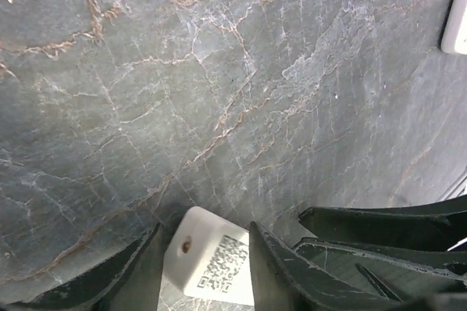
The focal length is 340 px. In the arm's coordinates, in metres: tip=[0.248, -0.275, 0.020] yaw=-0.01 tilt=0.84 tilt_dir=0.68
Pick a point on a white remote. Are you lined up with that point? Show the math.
White remote: pixel (206, 257)
Going straight down, the gripper lands at: (203, 230)
Gap right in the image ~ -0.005 m
Gap up in the image ~ -0.007 m
Image right, in the arm's axes = (cos(yaw), sin(yaw)) = (cos(-0.01), sin(-0.01)) = (1.000, -0.010)
Image up, in the arm's axes = (-sin(yaw), cos(yaw)) = (0.010, 1.000)
Move = gap right * image right + gap up * image up = -0.005 * (1.000, -0.010) + (-0.007) * (0.010, 1.000) = (-0.005, -0.007) m
Target = tip + move = (0.248, -0.275) + (-0.005, -0.007) = (0.243, -0.282) m
Length of the move = sqrt((-0.005)**2 + (-0.007)**2) = 0.009 m
Lined up (within 0.02 m)? 0.009 < 0.02, so yes
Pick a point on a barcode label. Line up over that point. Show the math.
Barcode label: pixel (231, 252)
Going straight down, the gripper lands at: (203, 230)
Gap right in the image ~ 0.009 m
Gap up in the image ~ -0.011 m
Image right, in the arm's axes = (cos(yaw), sin(yaw)) = (cos(-0.01), sin(-0.01)) = (1.000, -0.010)
Image up, in the arm's axes = (-sin(yaw), cos(yaw)) = (0.010, 1.000)
Move = gap right * image right + gap up * image up = 0.009 * (1.000, -0.010) + (-0.011) * (0.010, 1.000) = (0.009, -0.011) m
Target = tip + move = (0.248, -0.275) + (0.009, -0.011) = (0.257, -0.286) m
Length of the move = sqrt(0.009**2 + (-0.011)**2) = 0.014 m
Lined up to begin with (within 0.02 m)? 0.014 < 0.02, so yes
